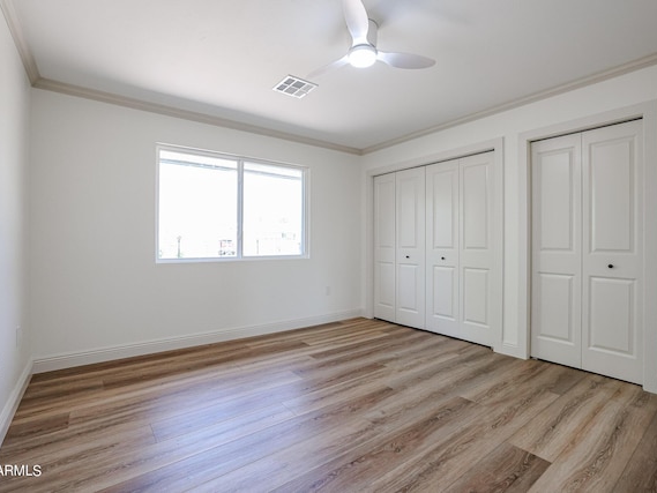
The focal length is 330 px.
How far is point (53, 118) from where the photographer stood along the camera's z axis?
2888mm

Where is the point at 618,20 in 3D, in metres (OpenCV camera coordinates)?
(1.82, -1.42, 2.08)

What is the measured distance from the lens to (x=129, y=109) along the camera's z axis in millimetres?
3233

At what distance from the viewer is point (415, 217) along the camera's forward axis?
4.39 m

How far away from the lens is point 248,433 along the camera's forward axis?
1.98 metres

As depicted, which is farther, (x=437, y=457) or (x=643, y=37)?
(x=643, y=37)

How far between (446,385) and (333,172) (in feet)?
10.4

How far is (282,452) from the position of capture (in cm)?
180

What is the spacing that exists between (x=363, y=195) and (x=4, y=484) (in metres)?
4.48

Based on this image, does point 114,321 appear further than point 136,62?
Yes

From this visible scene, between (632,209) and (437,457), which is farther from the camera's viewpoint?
(632,209)

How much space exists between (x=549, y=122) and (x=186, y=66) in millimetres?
3230

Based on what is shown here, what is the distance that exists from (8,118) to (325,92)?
2337 mm

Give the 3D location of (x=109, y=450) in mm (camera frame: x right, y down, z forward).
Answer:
(-1192, 1111, 1792)

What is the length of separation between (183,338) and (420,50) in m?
3.49

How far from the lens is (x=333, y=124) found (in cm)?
393

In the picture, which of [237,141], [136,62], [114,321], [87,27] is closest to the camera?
[87,27]

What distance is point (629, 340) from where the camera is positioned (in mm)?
2688

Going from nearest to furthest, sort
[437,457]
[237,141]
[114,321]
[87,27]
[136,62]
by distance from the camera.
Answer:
1. [437,457]
2. [87,27]
3. [136,62]
4. [114,321]
5. [237,141]

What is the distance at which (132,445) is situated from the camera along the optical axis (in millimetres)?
1848

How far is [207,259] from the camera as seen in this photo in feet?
12.3

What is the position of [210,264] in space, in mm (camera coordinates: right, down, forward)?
(-1329, 209, 3722)

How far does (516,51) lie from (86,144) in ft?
12.1
